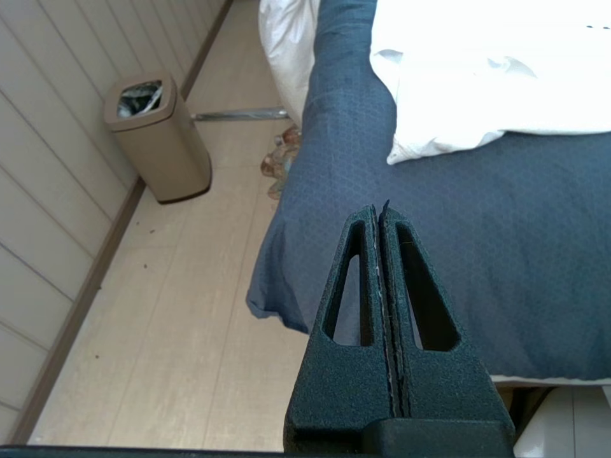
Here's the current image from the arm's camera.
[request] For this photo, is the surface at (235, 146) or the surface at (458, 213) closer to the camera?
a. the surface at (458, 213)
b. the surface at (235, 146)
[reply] a
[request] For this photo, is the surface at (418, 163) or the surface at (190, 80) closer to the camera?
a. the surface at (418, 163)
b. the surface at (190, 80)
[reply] a
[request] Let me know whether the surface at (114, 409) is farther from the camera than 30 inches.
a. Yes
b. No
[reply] a
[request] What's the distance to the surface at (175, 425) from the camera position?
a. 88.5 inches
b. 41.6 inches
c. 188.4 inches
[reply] b
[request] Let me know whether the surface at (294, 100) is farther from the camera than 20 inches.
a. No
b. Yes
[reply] b
